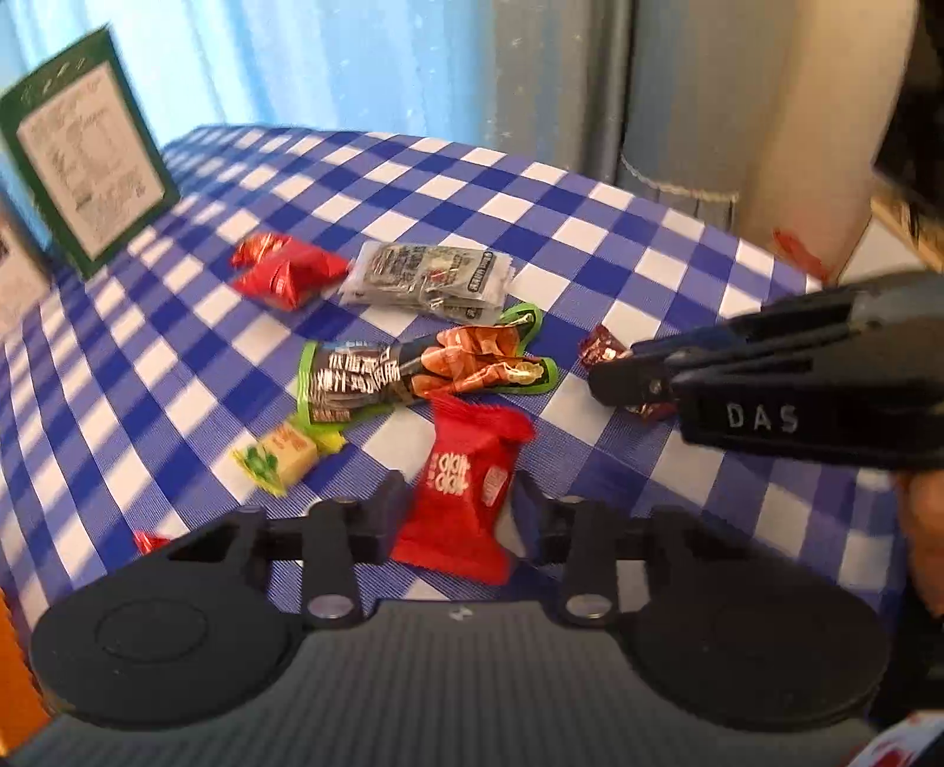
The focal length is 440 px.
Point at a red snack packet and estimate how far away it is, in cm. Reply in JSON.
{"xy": [447, 534], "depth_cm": 14.1}
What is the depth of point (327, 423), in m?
0.187
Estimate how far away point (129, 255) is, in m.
0.297
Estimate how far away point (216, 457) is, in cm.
18.7
